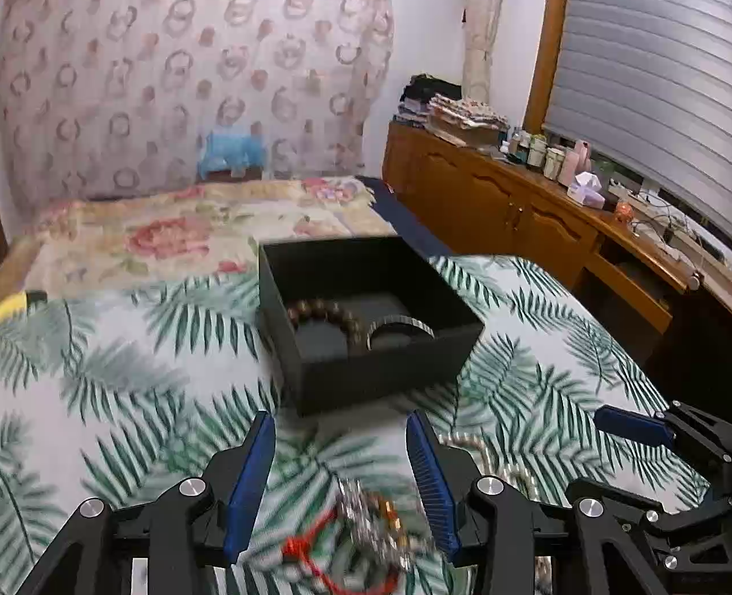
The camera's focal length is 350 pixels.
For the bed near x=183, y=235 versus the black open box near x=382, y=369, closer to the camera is the black open box.
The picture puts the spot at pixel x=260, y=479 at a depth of 88 millimetres.
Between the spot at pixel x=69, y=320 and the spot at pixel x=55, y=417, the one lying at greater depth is the spot at pixel x=69, y=320.
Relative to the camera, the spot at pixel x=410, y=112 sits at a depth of 1986 millimetres.
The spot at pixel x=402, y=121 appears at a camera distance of 2062 millimetres.
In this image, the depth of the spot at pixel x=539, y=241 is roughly 1297 millimetres.
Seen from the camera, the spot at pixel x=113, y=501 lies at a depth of 133 millimetres.
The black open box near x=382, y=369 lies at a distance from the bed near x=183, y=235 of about 958 millimetres.
